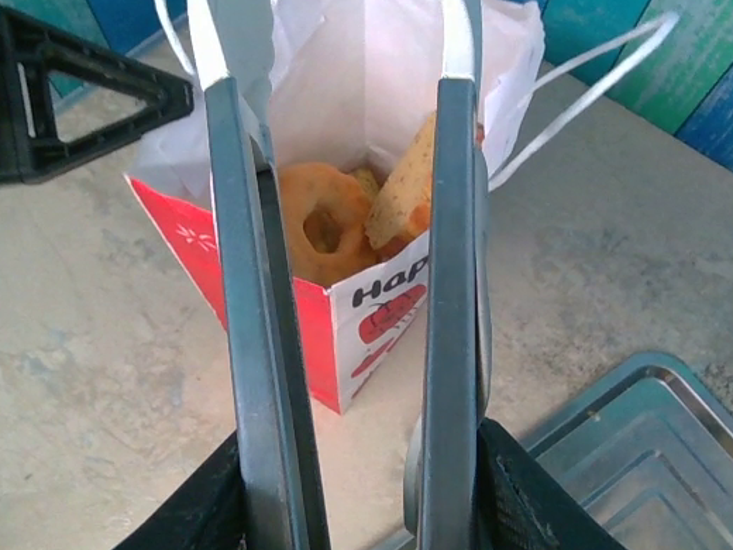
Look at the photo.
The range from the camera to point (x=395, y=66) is 38.5 centimeters.
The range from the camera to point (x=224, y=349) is 48.0 centimeters.
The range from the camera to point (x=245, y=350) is 8.3 centimeters.
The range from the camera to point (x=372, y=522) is 42.6 centimeters.
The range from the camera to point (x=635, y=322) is 49.3 centimeters.
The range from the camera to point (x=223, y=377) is 47.0 centimeters.
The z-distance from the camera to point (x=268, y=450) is 7.8 centimeters.
